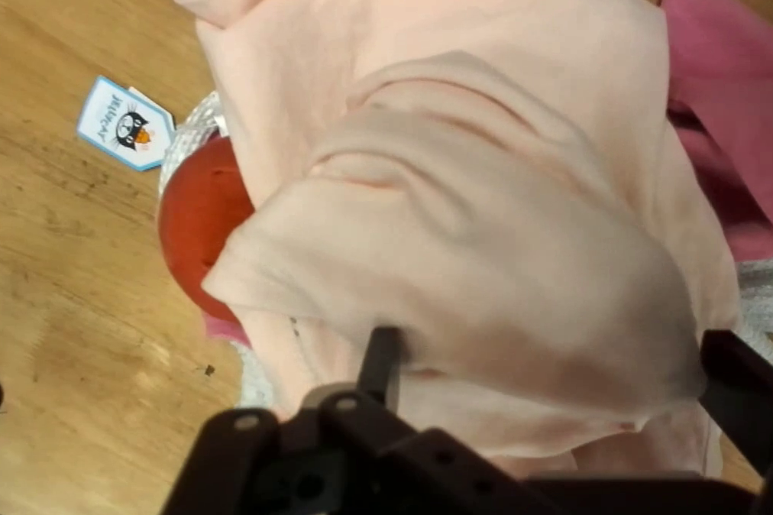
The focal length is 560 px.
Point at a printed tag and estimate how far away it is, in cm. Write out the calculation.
Location: (124, 124)
Edges: (84, 104), (167, 148)
Size in pixels = √((167 − 84)² + (148 − 104)²) = 94 px
Actual size ≈ 4.7 cm
Distance from the camera = focal length × actual size / size in pixels = 560 × 4.7 / 94 = 28.0 cm
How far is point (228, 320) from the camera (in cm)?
24.7
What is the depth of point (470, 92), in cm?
16.4
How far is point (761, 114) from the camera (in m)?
0.183
